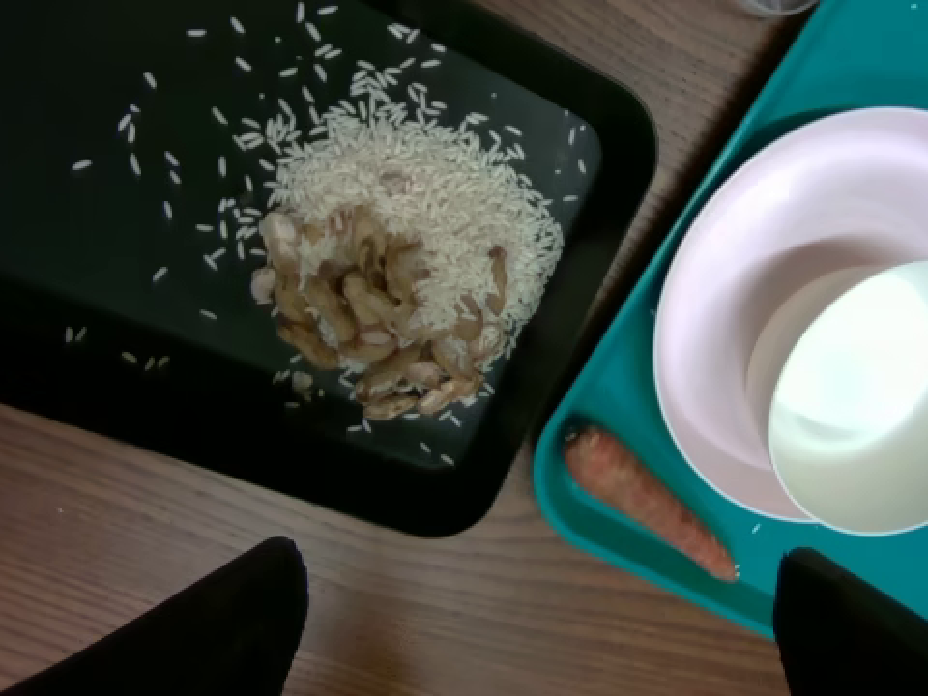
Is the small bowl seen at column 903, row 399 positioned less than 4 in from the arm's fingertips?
no
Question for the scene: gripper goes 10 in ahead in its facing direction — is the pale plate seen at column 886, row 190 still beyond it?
no
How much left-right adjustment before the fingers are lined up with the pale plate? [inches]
Approximately 5.9 in right.
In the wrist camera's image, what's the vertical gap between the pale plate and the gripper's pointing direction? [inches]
You need 0.6 in up.
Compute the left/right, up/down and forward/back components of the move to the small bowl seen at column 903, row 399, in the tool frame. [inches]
Shift 6.8 in right, 3.1 in down and 7.3 in forward.
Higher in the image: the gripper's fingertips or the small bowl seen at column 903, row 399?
The small bowl seen at column 903, row 399 is higher in the image.
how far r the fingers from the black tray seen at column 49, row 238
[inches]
Close to 9.6 in.
